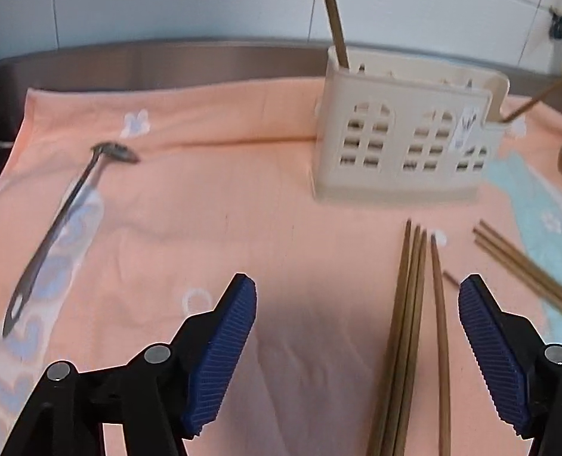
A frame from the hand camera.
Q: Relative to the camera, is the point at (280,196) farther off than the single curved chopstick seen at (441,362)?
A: yes
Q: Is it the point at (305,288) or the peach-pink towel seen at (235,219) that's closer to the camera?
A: The point at (305,288) is closer.
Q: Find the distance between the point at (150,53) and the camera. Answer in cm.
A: 37.6 cm.
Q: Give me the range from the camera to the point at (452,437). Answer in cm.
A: Estimated at 20.6 cm.
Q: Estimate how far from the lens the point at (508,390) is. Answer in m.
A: Looks like 0.066 m.
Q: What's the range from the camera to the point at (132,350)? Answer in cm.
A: Estimated at 24.6 cm.
